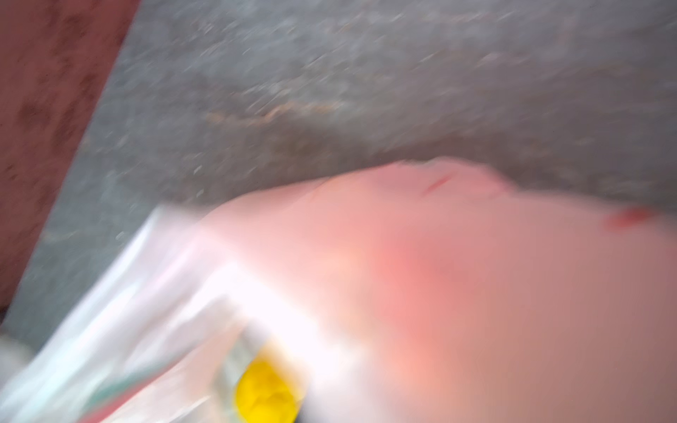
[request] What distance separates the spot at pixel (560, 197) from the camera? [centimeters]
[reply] about 18.4 centimeters
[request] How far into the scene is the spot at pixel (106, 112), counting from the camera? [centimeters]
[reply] about 35.8 centimeters
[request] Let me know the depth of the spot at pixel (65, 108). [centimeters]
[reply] about 37.9 centimeters
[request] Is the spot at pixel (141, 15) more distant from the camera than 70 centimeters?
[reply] no
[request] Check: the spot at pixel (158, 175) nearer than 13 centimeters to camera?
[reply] no
